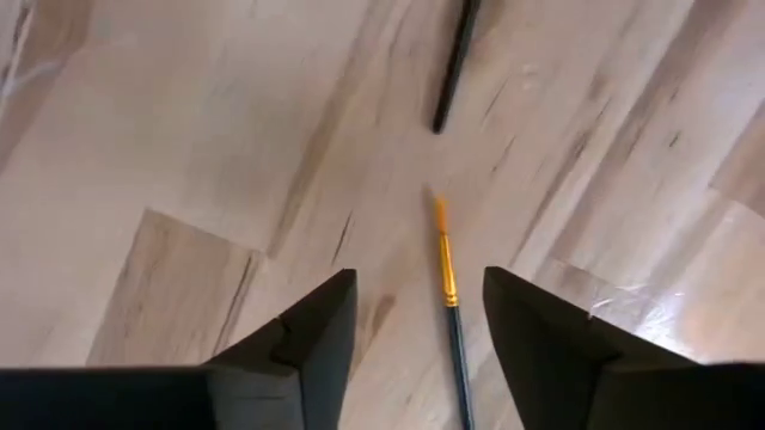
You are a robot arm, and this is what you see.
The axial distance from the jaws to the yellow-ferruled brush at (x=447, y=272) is 2.8cm.
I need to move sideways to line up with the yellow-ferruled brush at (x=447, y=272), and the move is 1.0cm to the right.
